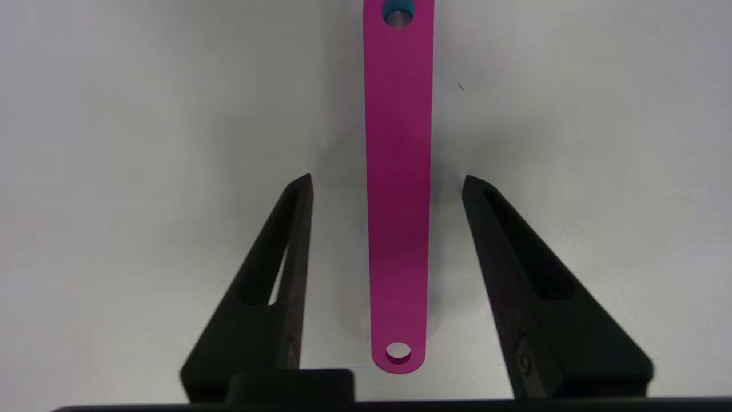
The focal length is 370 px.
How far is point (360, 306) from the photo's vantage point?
147mm

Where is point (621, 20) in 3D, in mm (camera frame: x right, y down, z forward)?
(79, -56, 111)

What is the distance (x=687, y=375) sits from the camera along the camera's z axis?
14.1cm

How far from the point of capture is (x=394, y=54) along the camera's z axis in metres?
0.104

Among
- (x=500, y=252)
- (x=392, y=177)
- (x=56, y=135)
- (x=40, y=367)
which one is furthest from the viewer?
(x=40, y=367)

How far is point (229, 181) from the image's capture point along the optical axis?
0.138m

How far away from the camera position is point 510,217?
9.7cm

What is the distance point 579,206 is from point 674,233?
0.112 feet

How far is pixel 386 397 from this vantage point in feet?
0.515

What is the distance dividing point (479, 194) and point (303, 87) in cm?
6.9

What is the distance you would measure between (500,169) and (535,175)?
1.2 cm

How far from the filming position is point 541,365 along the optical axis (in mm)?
70

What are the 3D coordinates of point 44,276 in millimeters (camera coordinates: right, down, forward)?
(-139, 32, 159)

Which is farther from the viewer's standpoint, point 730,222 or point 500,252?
point 730,222

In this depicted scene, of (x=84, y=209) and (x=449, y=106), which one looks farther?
(x=84, y=209)

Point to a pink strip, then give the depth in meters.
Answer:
(398, 188), 0.114 meters

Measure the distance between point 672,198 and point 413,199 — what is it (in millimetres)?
90

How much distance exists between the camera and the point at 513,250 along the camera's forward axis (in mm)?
87
